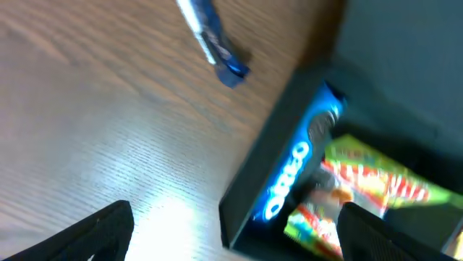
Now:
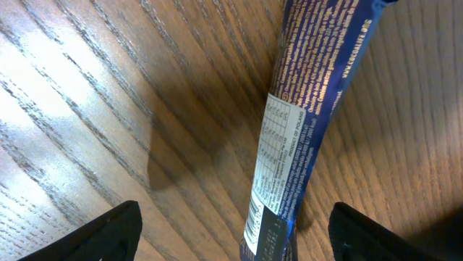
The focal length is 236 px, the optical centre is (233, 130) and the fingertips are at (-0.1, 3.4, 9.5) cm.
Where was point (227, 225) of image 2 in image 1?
[204, 74]
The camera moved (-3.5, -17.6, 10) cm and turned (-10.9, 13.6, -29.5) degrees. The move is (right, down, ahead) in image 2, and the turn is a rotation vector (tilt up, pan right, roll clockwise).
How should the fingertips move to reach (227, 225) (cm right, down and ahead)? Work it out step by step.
Same point in image 1: (204, 74)
Lens distortion: small
With the camera's turn undone = (204, 74) rotated by (10.9, -13.6, 29.5) degrees = (191, -2)
Parallax in y = -2 - 225 = -227 px
Pixels from centre = -2 - 130 = -132 px
Depth = (focal length * move down - pixels from centre * move ahead) / parallax = (236 * (-17.6) - (-132) * 10) / (-227) = (-4153.6 - (-1320)) / (-227) = -2833.6 / (-227) = 12.5 cm
Right of the camera = (x - centre x) * depth / focal length = (227 - 233) * 12.5 / 236 = -0.3 cm
Down from the camera = (y - centre y) * depth / focal length = (225 - 130) * 12.5 / 236 = 5.0 cm
Offset = (right, down, depth) - fingertips = (-0.3, 5.0, 12.5) - (-0.1, 3.4, 9.5) = (-0.2, 1.6, 3.0) cm
Between the fingers? no
